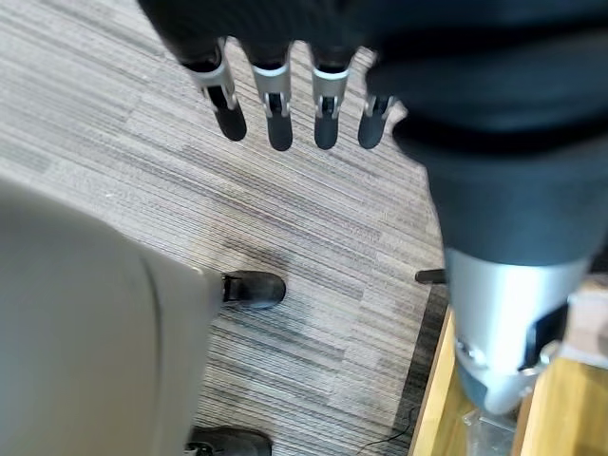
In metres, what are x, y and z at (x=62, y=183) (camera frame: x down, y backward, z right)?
(-0.107, -0.522, -0.436)

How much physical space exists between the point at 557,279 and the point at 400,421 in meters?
0.66

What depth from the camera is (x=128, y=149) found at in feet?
1.81

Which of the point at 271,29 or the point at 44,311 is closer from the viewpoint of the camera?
the point at 271,29

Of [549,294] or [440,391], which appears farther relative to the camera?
[440,391]

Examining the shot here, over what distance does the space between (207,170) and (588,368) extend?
66.1 centimetres

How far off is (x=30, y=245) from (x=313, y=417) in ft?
1.86

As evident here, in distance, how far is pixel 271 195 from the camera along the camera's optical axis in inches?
23.85

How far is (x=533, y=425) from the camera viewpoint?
0.34 metres

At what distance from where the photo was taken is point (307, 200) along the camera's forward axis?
62.5 cm

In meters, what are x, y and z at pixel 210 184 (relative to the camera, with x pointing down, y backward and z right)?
(-0.117, -0.579, -0.195)

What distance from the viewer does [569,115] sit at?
0.05 meters

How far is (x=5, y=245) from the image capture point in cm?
11.2

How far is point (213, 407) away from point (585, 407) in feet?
1.79

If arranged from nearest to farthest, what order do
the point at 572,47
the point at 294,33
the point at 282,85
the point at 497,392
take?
the point at 572,47
the point at 294,33
the point at 497,392
the point at 282,85

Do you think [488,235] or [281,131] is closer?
[488,235]

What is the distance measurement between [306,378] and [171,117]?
1.868 feet

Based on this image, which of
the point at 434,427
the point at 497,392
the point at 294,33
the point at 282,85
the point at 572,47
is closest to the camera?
the point at 572,47

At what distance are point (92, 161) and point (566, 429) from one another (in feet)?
2.67

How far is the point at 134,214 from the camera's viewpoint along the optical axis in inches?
21.28

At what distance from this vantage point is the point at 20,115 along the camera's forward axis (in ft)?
1.70

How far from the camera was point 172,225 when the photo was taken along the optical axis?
1.814ft

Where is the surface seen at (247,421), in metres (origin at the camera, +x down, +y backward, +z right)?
(0.320, -0.538, -0.114)
